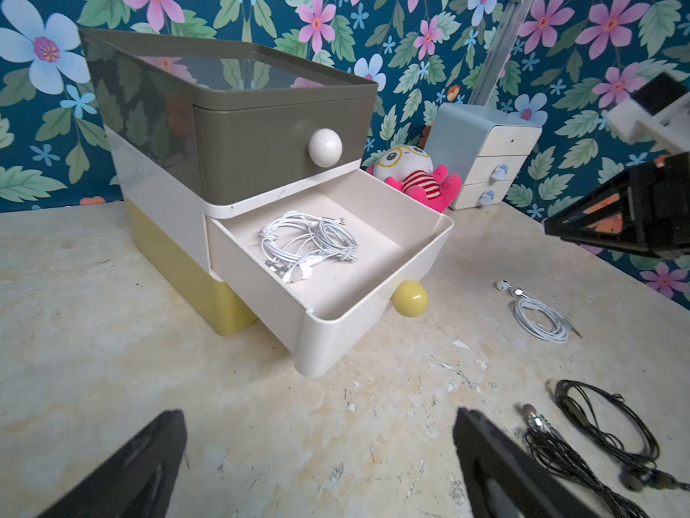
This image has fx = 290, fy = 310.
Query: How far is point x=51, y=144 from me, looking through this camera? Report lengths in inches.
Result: 14.6 inches
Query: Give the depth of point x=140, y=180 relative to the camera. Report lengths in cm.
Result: 26.3 centimetres
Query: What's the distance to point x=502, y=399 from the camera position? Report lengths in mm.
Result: 316 millimetres
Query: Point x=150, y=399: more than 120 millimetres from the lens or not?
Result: Yes
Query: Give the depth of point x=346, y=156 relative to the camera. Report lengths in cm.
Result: 29.1 centimetres
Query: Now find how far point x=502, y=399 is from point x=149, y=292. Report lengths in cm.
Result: 40.1 centimetres
